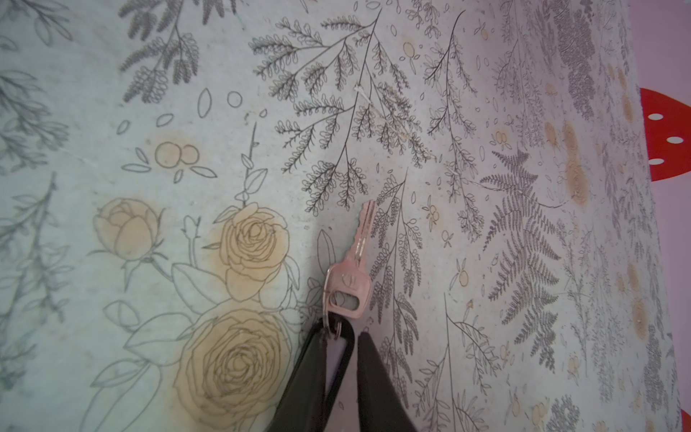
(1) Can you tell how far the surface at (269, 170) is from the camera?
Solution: 4.0 inches
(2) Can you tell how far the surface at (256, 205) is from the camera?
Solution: 3.8 inches
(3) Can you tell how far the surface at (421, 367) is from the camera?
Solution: 4.9 inches
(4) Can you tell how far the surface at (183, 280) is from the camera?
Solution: 3.3 inches
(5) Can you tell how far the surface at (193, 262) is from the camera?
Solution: 3.4 inches
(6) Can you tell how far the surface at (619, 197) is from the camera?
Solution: 11.1 inches
